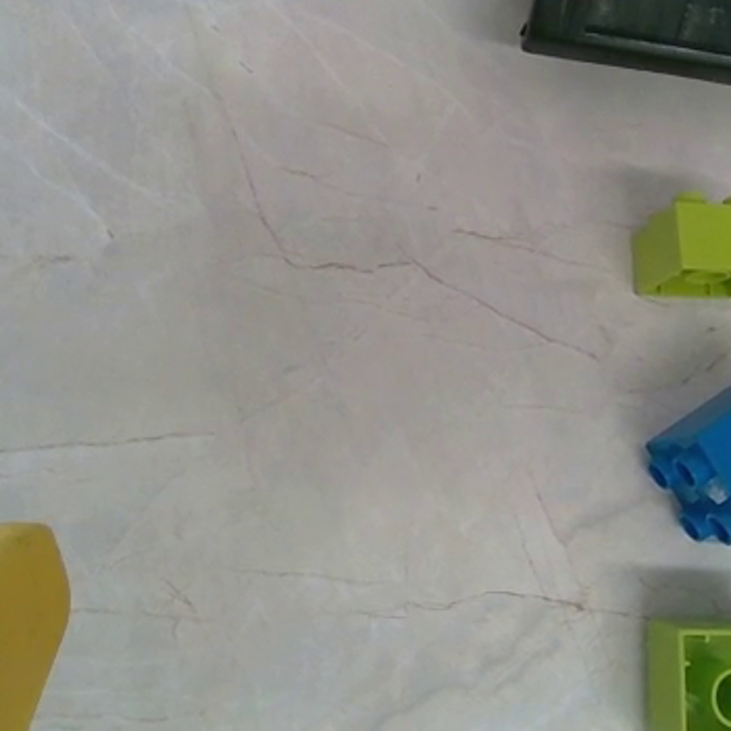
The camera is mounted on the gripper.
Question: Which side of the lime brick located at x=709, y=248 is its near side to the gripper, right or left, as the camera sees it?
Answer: left

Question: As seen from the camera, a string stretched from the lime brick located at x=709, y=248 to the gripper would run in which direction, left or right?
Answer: left

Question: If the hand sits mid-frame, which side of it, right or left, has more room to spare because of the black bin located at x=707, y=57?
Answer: left

